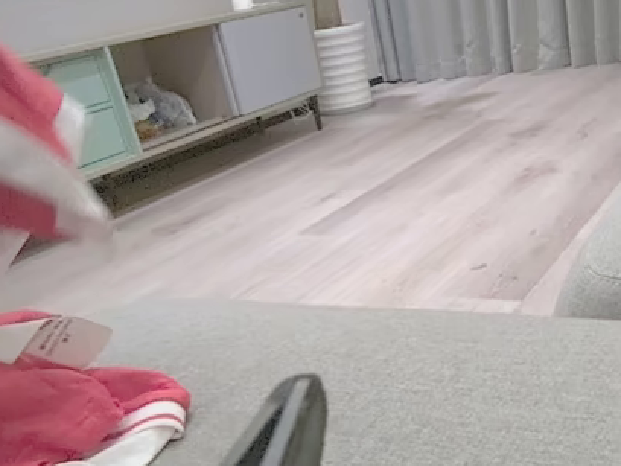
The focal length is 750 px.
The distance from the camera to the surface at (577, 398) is 0.308 metres.
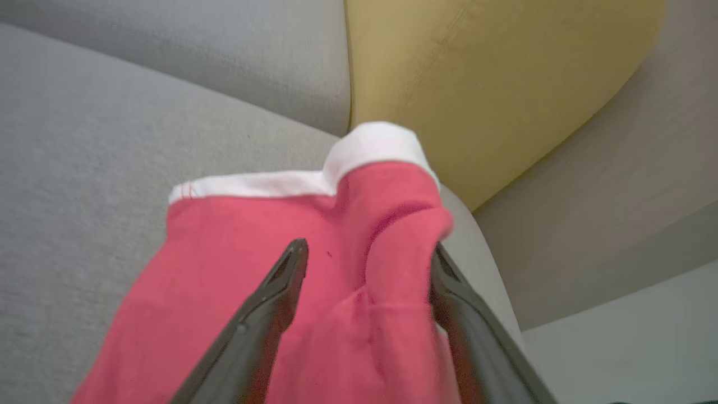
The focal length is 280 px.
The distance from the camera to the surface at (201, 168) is 0.214 metres.
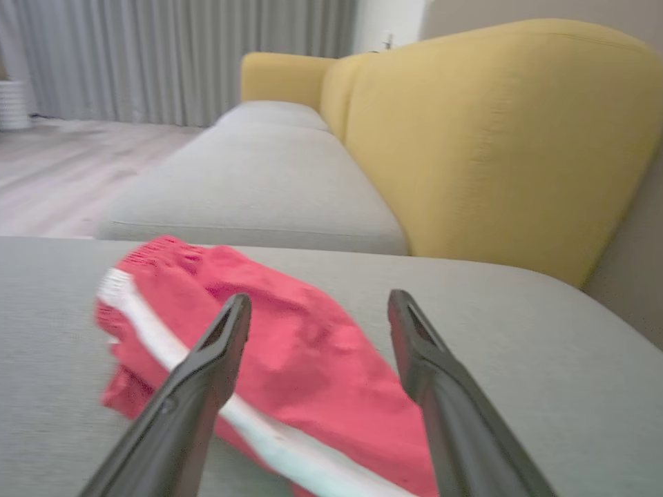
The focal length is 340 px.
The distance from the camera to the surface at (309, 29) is 3.210 metres.
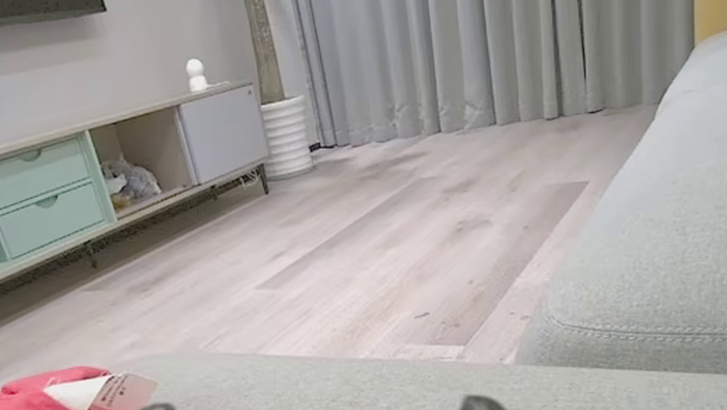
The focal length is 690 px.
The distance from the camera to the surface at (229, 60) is 3.633 metres.
